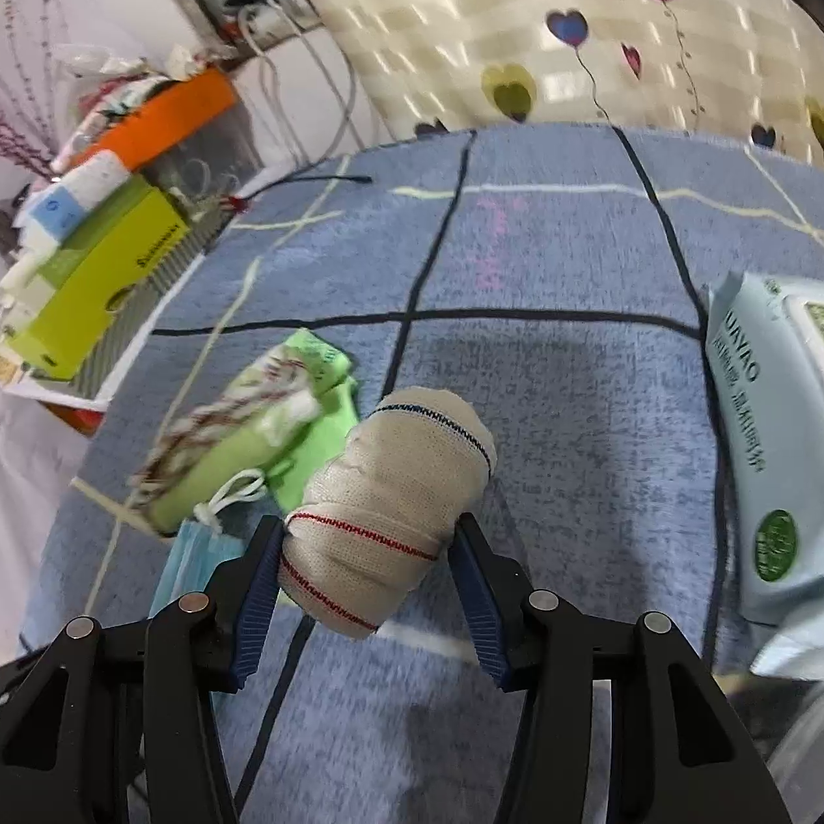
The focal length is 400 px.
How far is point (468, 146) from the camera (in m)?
0.325
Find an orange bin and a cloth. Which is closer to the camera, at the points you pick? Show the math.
Orange bin: at (178, 111), depth ≈ 37.8 cm
Cloth: at (373, 522), depth ≈ 10.2 cm
Depths: 10.2 < 37.8
Answer: cloth
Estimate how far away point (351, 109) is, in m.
0.463
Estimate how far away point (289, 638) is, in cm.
15.3
